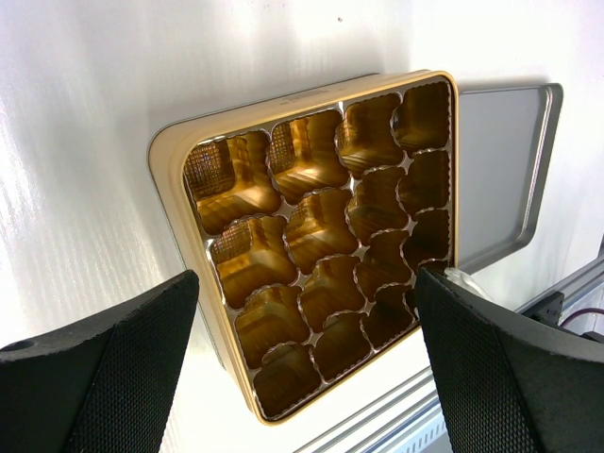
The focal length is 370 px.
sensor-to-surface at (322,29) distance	23 cm
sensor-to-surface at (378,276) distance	26 cm
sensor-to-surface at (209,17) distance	19 cm
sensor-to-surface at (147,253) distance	21 cm
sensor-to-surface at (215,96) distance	21 cm
